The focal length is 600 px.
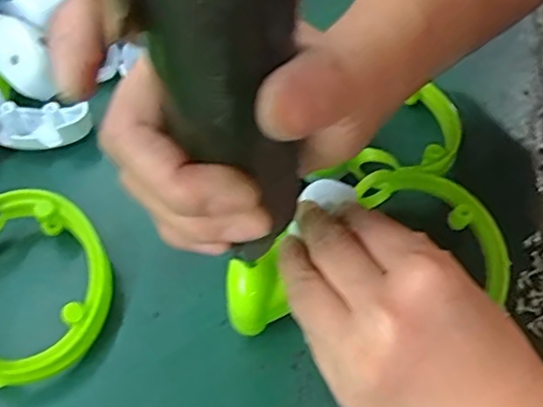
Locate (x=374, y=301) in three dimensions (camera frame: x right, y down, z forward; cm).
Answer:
(3.6, 3.4, 20.5)

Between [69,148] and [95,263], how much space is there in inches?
3.54

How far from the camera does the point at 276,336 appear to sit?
30.2 cm

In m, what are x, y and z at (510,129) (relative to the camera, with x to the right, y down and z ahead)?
(0.151, -0.047, 0.373)

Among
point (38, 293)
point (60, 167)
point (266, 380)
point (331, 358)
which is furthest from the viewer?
point (60, 167)

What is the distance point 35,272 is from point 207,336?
103 mm

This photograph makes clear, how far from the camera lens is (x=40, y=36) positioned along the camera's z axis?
375 mm

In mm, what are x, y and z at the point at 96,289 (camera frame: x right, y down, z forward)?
(-88, 43, 303)

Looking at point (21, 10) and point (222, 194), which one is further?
point (21, 10)

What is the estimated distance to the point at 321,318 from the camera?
225 mm

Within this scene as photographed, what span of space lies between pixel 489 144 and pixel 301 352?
180mm

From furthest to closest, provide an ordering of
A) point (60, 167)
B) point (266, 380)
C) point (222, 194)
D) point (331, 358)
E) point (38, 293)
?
1. point (60, 167)
2. point (38, 293)
3. point (266, 380)
4. point (331, 358)
5. point (222, 194)

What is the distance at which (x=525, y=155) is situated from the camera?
0.362 metres

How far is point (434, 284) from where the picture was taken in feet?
0.662

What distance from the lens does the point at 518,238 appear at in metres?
0.324

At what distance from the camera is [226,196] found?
171mm

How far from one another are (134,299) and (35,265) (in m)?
0.062

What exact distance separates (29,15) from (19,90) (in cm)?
5.0

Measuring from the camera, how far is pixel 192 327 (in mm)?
304

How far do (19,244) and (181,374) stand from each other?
121 millimetres

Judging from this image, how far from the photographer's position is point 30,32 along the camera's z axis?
0.374 metres

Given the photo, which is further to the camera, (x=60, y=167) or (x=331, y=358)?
(x=60, y=167)
